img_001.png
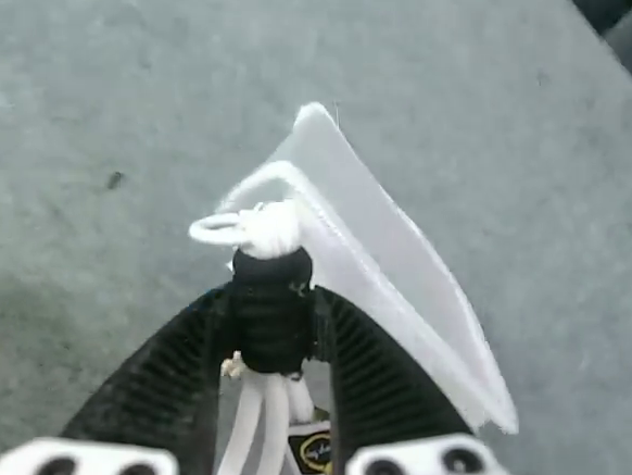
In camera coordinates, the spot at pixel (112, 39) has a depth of 33.2 cm.
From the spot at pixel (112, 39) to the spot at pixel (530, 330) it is 35.9 cm.
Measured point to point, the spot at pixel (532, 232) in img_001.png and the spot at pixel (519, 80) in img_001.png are 12.1 cm apart.
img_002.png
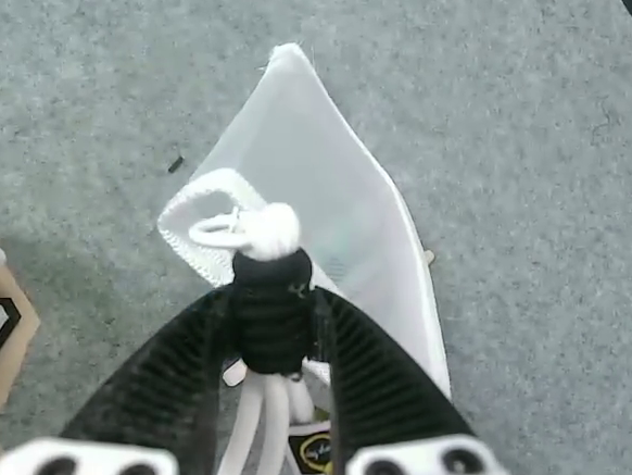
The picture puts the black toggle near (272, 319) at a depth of 12.3 cm.
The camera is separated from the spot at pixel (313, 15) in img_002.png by 35.2 cm.
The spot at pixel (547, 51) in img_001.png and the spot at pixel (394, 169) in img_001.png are 17.0 cm apart.
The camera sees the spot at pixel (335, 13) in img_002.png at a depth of 35.5 cm.
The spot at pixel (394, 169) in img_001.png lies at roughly 36.2 cm from the camera.
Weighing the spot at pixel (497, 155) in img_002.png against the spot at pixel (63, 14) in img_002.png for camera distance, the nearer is the spot at pixel (63, 14) in img_002.png.
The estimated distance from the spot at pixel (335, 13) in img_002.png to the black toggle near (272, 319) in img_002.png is 29.5 cm.
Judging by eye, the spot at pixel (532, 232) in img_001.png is 37.8 cm from the camera.
